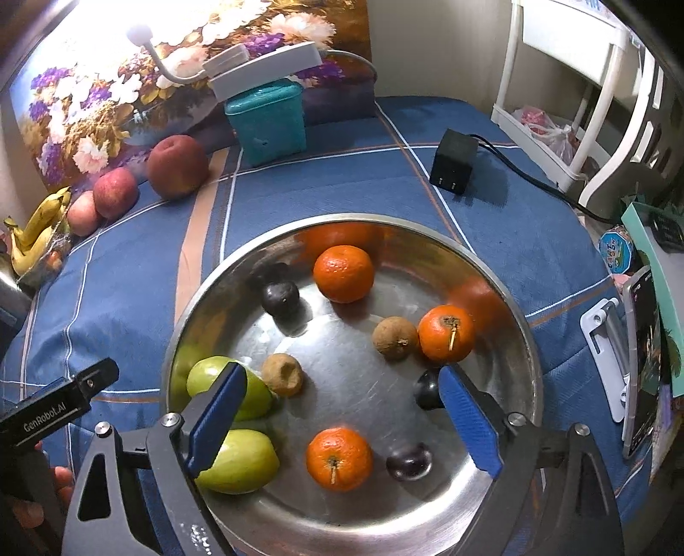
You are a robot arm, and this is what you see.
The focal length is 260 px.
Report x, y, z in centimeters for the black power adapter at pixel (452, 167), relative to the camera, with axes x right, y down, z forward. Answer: [10.2, -11.6, 20.4]
